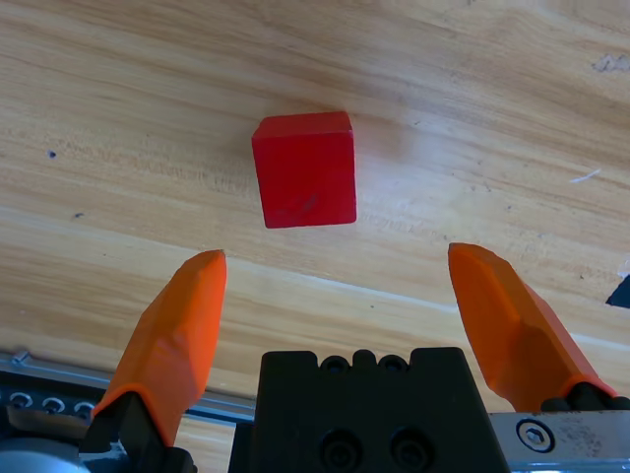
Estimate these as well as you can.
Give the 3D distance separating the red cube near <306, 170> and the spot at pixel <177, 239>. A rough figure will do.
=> roughly 0.10 m
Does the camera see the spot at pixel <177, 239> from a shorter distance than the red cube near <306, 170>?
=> no
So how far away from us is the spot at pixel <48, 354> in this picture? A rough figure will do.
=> About 0.26 m from the camera.
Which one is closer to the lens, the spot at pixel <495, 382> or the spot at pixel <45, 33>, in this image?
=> Should be the spot at pixel <495, 382>.
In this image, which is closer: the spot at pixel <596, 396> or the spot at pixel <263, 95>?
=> The spot at pixel <596, 396> is nearer the lens.
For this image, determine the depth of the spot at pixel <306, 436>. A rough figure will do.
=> About 0.06 m.
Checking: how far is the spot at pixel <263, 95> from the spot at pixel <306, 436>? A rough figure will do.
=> approx 0.15 m
